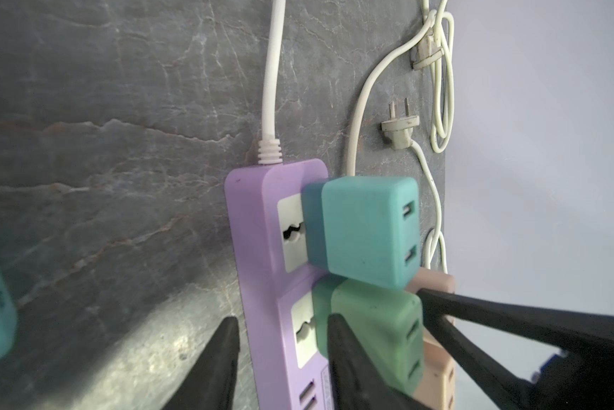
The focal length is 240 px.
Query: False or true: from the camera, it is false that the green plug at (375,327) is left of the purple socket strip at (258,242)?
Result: true
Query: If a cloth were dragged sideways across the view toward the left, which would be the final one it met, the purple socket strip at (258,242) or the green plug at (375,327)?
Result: the purple socket strip
